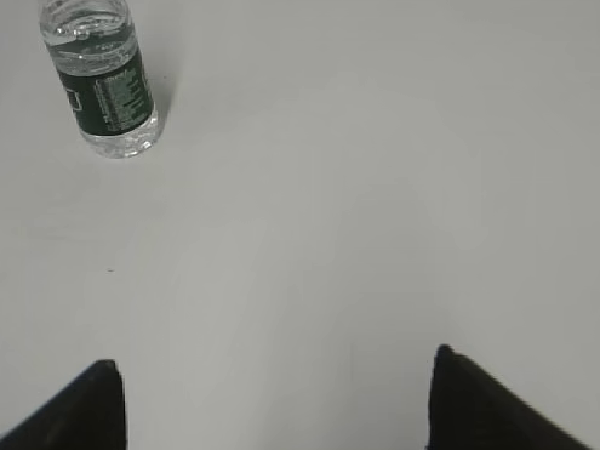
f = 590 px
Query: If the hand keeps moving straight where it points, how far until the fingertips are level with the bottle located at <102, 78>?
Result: 326 mm
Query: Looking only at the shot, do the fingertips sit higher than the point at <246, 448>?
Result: yes
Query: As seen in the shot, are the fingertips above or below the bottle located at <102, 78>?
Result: below
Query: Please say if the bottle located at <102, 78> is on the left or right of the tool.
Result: left
